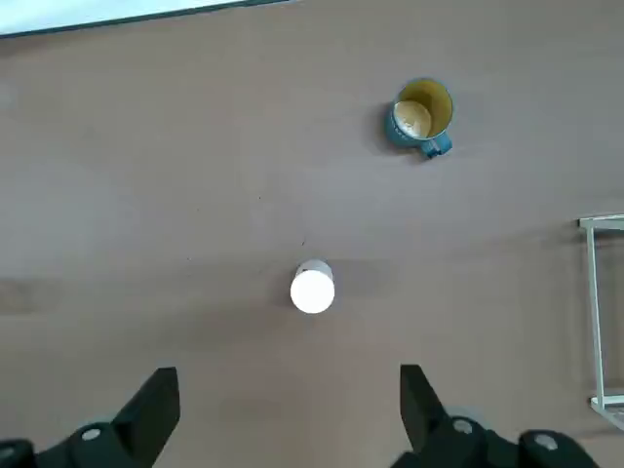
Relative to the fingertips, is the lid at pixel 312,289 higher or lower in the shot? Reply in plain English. In the shot, the lid at pixel 312,289 appears higher than the fingertips.
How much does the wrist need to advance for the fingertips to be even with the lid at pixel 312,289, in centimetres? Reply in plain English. The forward distance from the fingertips along the approach axis to the lid at pixel 312,289 is 33 centimetres.
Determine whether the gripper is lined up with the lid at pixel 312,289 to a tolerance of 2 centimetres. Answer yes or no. No.
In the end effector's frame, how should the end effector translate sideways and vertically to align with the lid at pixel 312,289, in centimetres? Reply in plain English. To line the gripper up with the lid at pixel 312,289 in its own frame, it should move 1 centimetre right and 5 centimetres down.
